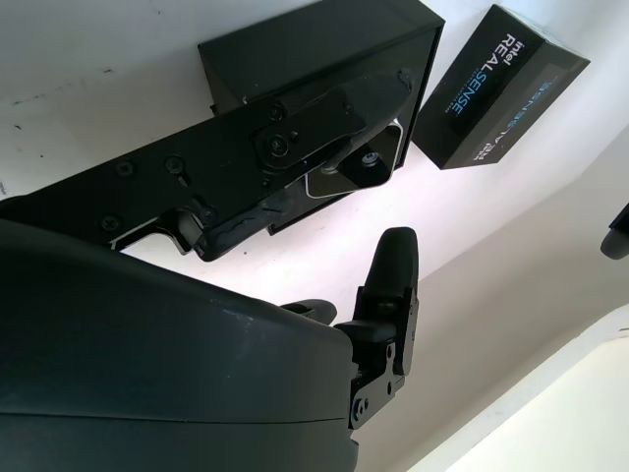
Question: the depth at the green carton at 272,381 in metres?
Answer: I can't tell, because I don't see any green carton.

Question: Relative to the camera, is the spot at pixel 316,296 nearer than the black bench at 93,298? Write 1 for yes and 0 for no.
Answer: I'd need a view that shows the black bench, and this one doesn't.

